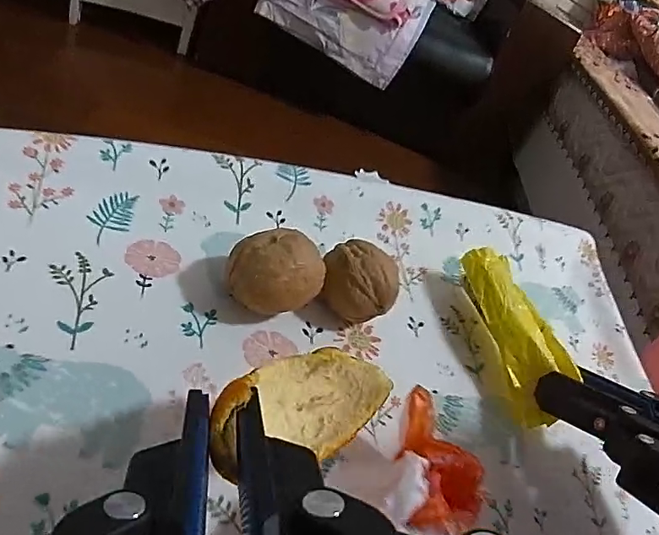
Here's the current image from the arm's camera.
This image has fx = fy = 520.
Q: Is distance camera to pixel (448, 377) smaller than 13 cm?
A: Nope.
Q: Need to know the nearer one: pixel (90, 144) or pixel (65, 20).
A: Closer: pixel (90, 144)
Q: Pixel (358, 208) or pixel (368, 53), farther from camera?
A: That's pixel (368, 53).
Q: Can you see whether pixel (276, 154) or pixel (33, 242) is farther from the camera?
A: I think pixel (276, 154).
Q: Please give distance of pixel (90, 144) from pixel (33, 242). I need it in cm.
A: My estimate is 6 cm.
